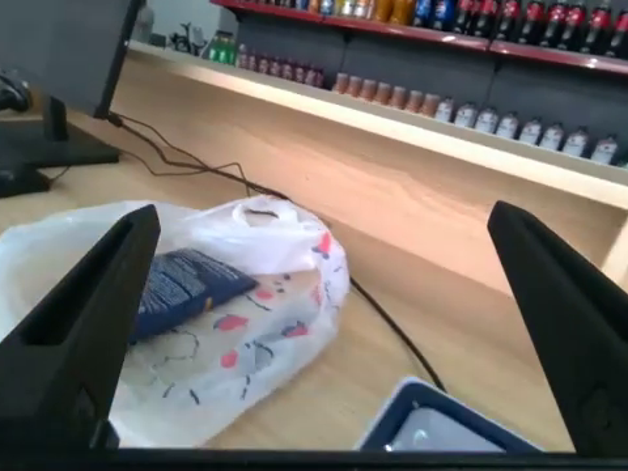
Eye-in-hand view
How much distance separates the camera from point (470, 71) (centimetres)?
I'd say 190.0 centimetres.
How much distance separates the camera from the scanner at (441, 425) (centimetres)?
I'd say 22.1 centimetres.
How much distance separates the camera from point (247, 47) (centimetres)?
I'd say 249.4 centimetres.
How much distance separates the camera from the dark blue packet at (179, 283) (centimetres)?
I'd say 35.2 centimetres.
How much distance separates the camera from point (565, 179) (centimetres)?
I'd say 38.9 centimetres.
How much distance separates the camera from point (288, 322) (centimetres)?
I'd say 34.1 centimetres.
